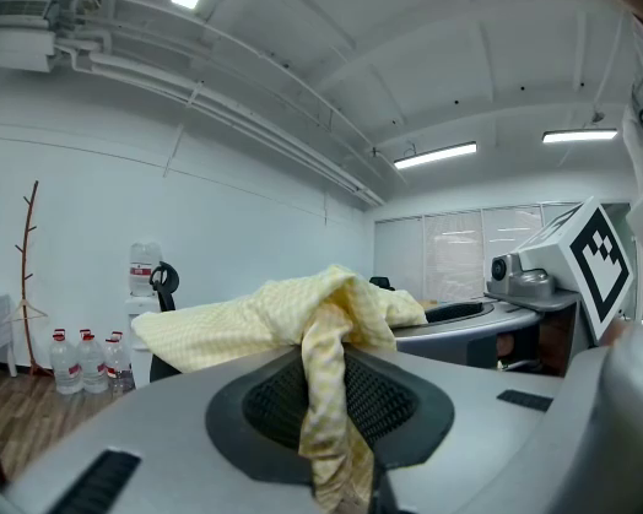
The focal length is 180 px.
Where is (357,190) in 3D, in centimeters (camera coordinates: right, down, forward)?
(67.0, -122.6, 326.7)

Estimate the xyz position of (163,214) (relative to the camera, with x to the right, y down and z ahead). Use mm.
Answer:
(-1569, -421, 1484)

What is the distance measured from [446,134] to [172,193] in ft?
13.391

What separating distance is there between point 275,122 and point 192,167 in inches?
53.76

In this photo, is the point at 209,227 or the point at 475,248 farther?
the point at 475,248

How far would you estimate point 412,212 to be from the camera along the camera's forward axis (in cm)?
341.5

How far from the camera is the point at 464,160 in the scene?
2.714m

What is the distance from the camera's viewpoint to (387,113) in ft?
8.078

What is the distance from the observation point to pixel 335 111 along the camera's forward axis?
171.2 centimetres

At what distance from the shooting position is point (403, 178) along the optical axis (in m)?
3.023

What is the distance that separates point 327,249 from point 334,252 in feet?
0.614

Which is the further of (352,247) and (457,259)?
(352,247)

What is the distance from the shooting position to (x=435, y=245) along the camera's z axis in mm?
3090

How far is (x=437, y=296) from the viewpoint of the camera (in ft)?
9.796

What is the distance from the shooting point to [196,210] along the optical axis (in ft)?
5.699

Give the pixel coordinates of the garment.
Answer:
(325, 395)

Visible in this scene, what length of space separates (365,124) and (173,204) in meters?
3.151

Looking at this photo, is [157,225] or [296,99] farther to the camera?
[296,99]
